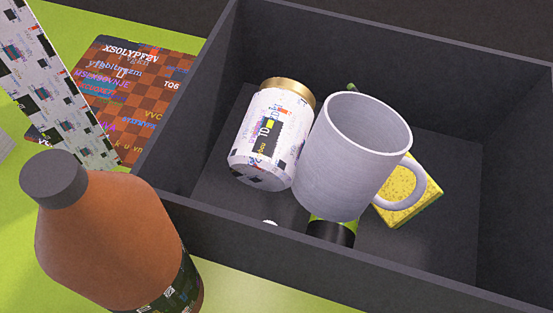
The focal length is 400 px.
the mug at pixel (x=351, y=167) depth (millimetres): 358
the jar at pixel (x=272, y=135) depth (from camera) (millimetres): 397
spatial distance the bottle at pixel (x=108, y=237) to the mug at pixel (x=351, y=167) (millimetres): 209
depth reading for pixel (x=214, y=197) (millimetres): 544
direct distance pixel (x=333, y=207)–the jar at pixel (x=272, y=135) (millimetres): 94
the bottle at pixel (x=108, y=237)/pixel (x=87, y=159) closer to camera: bottle at pixel (x=108, y=237)
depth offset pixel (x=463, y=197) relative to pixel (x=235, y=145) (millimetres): 148
